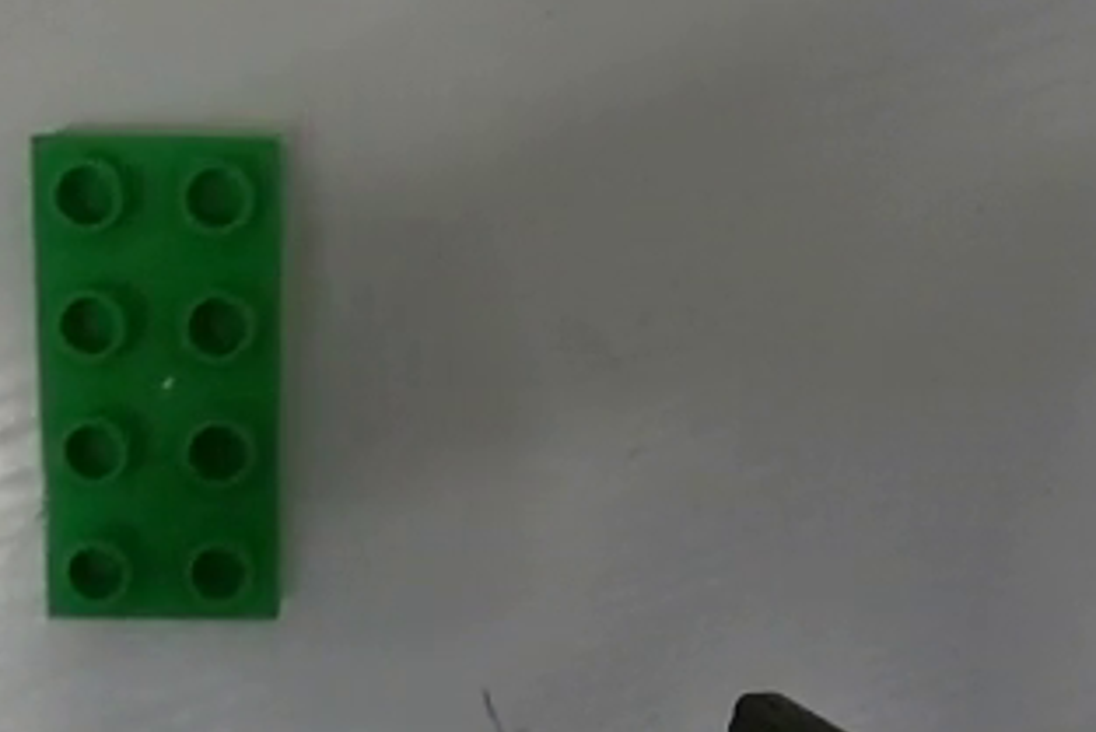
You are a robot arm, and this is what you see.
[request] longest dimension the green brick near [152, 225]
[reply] 6.1 centimetres
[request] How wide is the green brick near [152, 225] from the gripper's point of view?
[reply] 3.0 centimetres
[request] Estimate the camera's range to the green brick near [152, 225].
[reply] 17.3 centimetres
